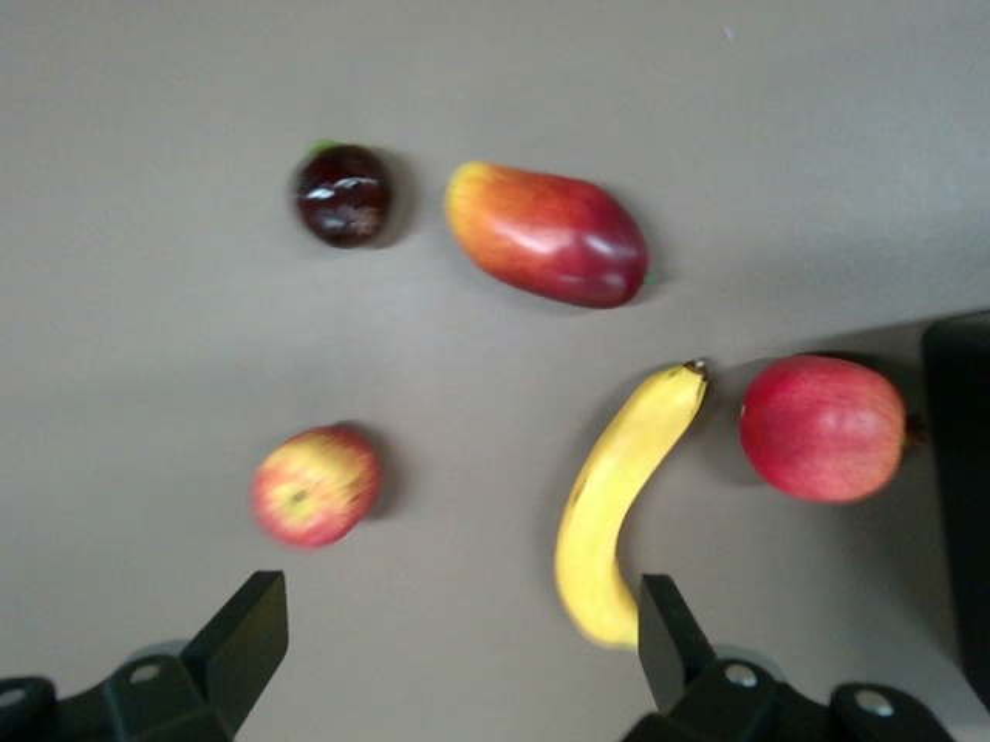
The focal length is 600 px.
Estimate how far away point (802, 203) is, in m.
0.335
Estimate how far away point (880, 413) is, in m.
0.285
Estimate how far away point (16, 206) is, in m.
0.439
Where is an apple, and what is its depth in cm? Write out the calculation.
Pixel: (317, 483)
Endpoints: (268, 534), (364, 437)
Size in the image = √((364 − 268)² + (534 − 437)²) = 136 px
Actual size ≈ 8.3 cm
Depth = focal length × actual size / size in the image = 600 × 8.3 / 136 = 36.6 cm
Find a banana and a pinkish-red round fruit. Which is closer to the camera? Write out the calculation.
Banana: at (658, 413), depth ≈ 33.6 cm
Pinkish-red round fruit: at (823, 424), depth ≈ 28.7 cm
Comparison: 28.7 < 33.6
Closer to the camera: pinkish-red round fruit
